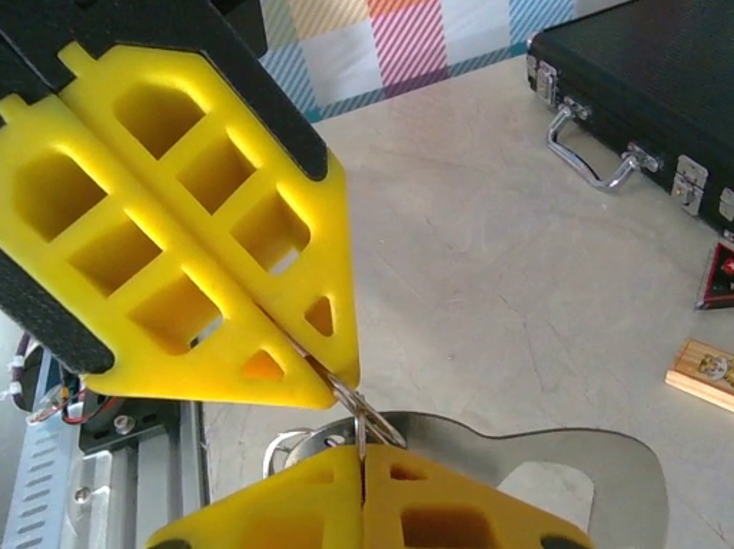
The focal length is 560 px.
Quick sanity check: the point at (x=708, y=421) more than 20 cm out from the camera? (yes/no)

yes

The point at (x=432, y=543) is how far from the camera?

7.4 cm

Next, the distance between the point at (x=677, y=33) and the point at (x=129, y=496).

57.6 cm

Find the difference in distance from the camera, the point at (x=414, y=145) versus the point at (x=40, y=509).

21.8 cm

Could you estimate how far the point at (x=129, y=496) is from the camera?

35.9 cm

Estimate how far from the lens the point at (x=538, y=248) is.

44.0 cm

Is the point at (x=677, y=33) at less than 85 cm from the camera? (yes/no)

yes

